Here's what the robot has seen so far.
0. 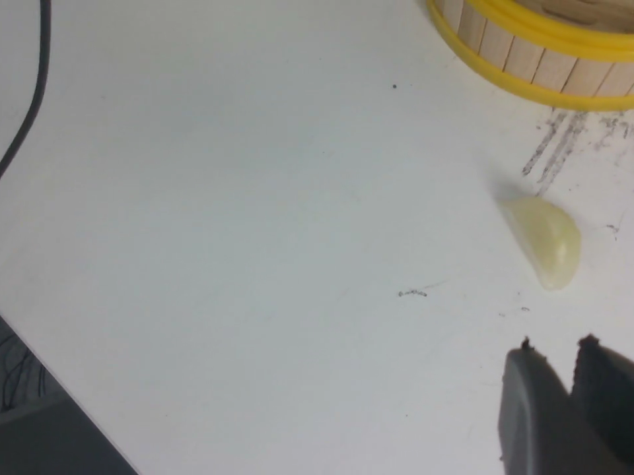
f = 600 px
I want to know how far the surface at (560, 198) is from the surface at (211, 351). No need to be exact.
23cm
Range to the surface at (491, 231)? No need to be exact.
36cm
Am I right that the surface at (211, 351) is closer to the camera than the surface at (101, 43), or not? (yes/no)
Yes
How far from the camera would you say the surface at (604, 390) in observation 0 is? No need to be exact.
9cm
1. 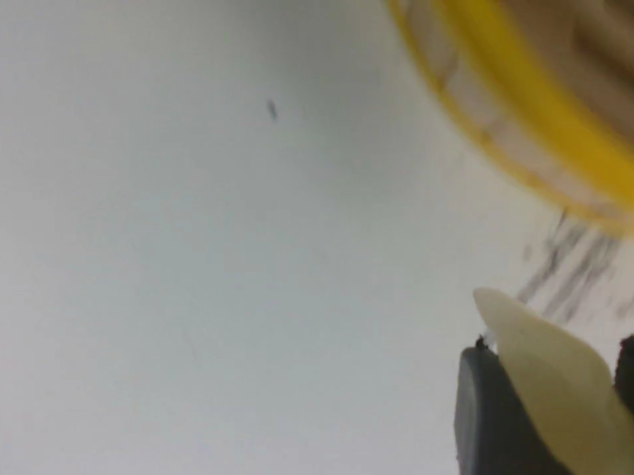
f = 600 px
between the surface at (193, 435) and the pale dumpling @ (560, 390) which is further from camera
The surface at (193, 435)
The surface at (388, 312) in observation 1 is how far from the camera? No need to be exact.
20cm
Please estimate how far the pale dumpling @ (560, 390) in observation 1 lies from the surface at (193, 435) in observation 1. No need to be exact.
14cm
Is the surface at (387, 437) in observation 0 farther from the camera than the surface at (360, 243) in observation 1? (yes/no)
Yes
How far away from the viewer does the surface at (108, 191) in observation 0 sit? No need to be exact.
40cm
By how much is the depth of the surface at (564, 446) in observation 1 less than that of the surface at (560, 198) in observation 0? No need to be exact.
25cm
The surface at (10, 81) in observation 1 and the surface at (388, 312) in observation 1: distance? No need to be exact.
15cm
